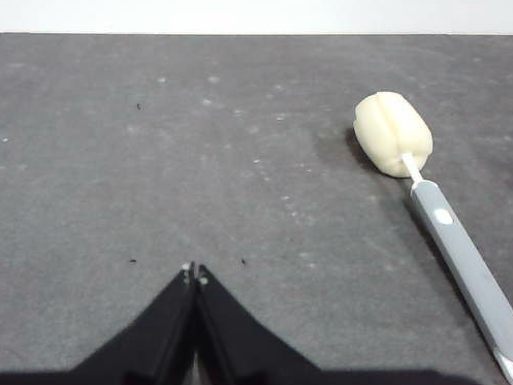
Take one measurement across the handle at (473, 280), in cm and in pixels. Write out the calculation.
Real size ≈ 2.0 cm
Edge pixels: (460, 288), (490, 272)
Size in the image = √((490 - 460)² + (288 - 272)²) = 34 px
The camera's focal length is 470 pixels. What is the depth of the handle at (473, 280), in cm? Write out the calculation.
Depth = focal length · real size / size in the image = 470 · 2.0 / 34 = 27.6 cm
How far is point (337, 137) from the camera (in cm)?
45.4
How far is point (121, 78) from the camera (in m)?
0.56
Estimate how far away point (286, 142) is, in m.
0.44
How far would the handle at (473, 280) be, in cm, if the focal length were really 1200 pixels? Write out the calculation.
Depth = focal length · real size / size in the image = 1200 · 2.0 / 34 = 70.6 cm
